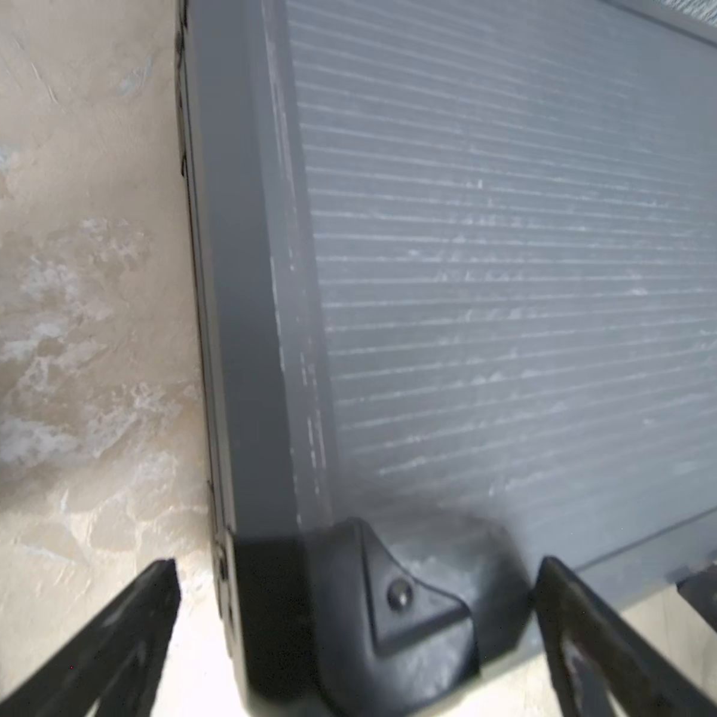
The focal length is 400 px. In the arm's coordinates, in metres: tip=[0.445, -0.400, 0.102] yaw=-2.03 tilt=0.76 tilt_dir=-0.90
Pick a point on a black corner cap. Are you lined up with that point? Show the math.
Black corner cap: pixel (398, 597)
Where the gripper would land, going straight down: (355, 575)
Error right in the picture ~ 0.000 m
Error up in the picture ~ 0.002 m
Picture right, in the arm's axes = (cos(yaw), sin(yaw)) = (cos(-2.03), sin(-2.03)) = (-0.443, -0.896)
Picture up, in the arm's axes = (-sin(yaw), cos(yaw)) = (0.896, -0.443)
Move = error right * picture right + error up * picture up = 0.000 * (-0.443, -0.896) + 0.002 * (0.896, -0.443) = (0.002, -0.001) m
Goal = tip + move = (0.445, -0.400) + (0.002, -0.001) = (0.447, -0.401) m
Length of the move = sqrt(0.002**2 + (-0.001)**2) = 0.002 m
Lined up (within 0.02 m)? 0.002 < 0.02, so yes
